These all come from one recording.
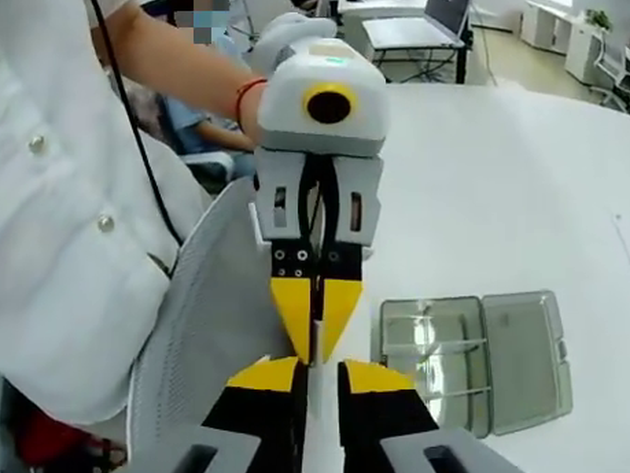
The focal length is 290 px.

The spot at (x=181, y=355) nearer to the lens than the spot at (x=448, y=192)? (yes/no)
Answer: yes
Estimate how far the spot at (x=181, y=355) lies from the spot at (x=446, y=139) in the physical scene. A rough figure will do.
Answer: about 0.56 m
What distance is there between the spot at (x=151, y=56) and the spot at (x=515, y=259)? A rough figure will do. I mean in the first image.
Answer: about 0.53 m
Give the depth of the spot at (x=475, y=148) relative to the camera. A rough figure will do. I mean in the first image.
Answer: about 0.48 m
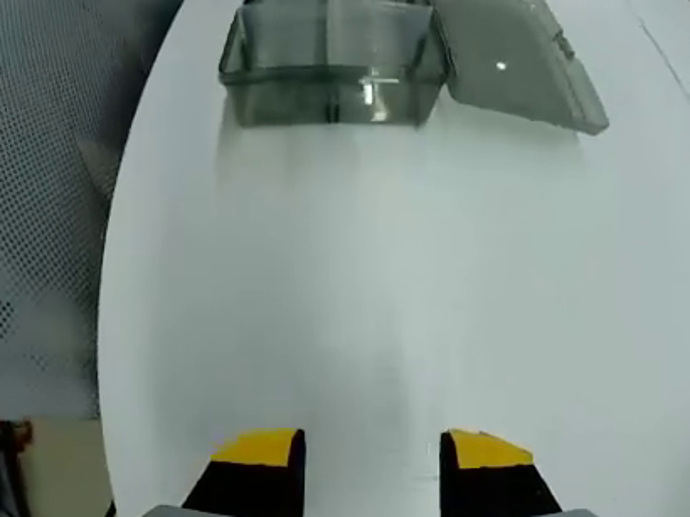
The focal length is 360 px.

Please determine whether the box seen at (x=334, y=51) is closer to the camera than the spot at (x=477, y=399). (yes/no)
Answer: no
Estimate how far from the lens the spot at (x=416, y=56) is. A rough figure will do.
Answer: about 0.20 m
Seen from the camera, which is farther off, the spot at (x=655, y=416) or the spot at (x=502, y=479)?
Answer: the spot at (x=655, y=416)
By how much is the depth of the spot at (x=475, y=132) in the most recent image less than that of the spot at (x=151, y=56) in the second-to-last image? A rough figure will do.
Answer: 0.04 m
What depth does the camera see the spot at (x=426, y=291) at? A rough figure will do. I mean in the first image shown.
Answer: about 0.34 m
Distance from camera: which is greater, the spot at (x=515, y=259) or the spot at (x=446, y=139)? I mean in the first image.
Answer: the spot at (x=446, y=139)
